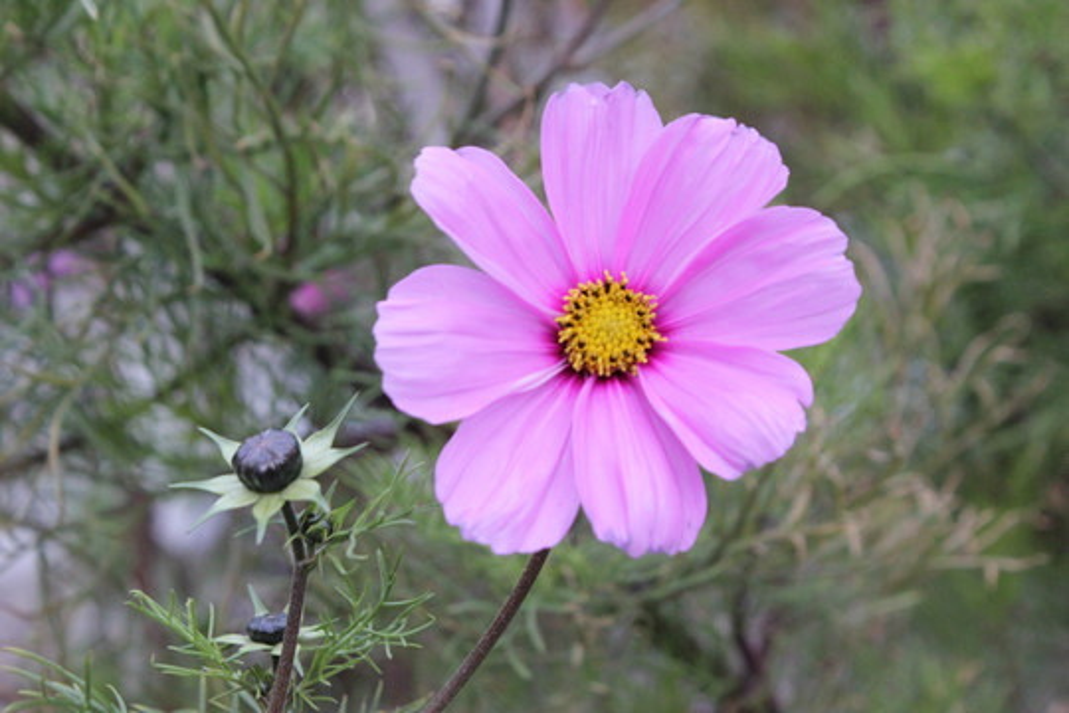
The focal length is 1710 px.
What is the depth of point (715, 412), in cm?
24.5
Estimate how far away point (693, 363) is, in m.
0.26
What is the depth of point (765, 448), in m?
0.24
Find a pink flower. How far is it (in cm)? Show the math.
Location: (612, 321)
Edge pixels: (446, 515), (771, 143)
Span in the image = sqrt((771 - 446)^2 + (515 - 143)^2) = 494 px
Actual span ≈ 7.3 cm
Distance = focal length * actual span / span in the image = 1710 * 7.3 / 494 = 25.3 cm
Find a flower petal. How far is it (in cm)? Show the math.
Location: (767, 284)
Edge pixels: (658, 319), (848, 260)
Span in the image = sqrt((848 - 658)^2 + (319 - 260)^2) = 199 px
Actual span ≈ 3.0 cm
Distance = focal length * actual span / span in the image = 1710 * 3.0 / 199 = 25.8 cm
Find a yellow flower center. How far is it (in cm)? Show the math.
Location: (608, 327)
Edge pixels: (565, 357), (654, 296)
Span in the image = sqrt((654 - 565)^2 + (357 - 296)^2) = 108 px
Actual span ≈ 1.7 cm
Distance = focal length * actual span / span in the image = 1710 * 1.7 / 108 = 26.9 cm
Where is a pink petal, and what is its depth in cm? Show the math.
Location: (594, 165)
Edge pixels: (581, 276), (604, 86)
Span in the image = sqrt((604 - 581)^2 + (276 - 86)^2) = 191 px
Actual span ≈ 2.9 cm
Distance = focal length * actual span / span in the image = 1710 * 2.9 / 191 = 26.0 cm
